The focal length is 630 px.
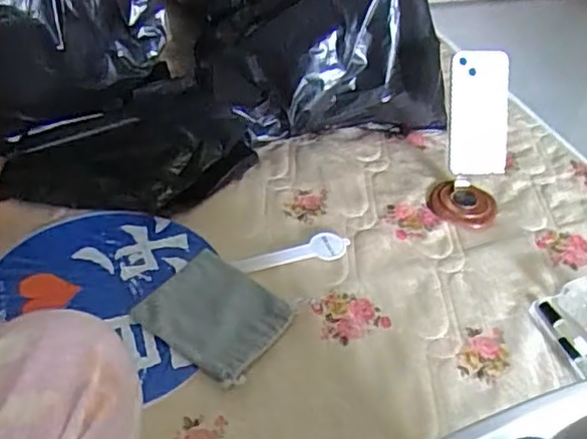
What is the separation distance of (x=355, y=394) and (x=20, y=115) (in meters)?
0.551

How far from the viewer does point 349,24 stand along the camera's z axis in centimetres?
84.3

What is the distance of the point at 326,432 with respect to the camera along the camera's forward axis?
1.886 ft

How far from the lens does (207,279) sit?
2.256 ft

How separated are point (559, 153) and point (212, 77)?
1.703 ft

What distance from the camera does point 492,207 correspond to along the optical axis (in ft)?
2.689

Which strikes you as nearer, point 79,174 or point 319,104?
point 79,174

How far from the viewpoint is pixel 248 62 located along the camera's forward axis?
86.9 cm

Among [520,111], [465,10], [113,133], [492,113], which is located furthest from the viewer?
[465,10]

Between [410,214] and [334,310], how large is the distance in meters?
0.197

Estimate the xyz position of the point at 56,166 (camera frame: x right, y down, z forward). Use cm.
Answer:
(-30.4, -6.8, 81.1)

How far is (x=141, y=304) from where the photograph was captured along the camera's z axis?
650 millimetres

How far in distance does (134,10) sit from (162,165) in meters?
0.207

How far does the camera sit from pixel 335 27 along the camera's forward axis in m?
0.844

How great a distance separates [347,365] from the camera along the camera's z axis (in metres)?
0.627

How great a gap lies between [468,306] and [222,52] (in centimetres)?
48.8

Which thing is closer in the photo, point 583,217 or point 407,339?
point 407,339

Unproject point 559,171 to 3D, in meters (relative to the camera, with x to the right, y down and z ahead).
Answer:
(0.380, -0.068, 0.886)

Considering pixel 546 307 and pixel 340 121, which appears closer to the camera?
pixel 546 307

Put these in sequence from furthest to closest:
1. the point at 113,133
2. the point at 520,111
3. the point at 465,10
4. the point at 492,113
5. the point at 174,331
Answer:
the point at 465,10 → the point at 520,111 → the point at 113,133 → the point at 492,113 → the point at 174,331

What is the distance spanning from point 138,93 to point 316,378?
48.0cm

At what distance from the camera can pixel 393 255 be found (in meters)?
0.748

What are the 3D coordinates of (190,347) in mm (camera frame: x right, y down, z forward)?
(-101, 125, 617)
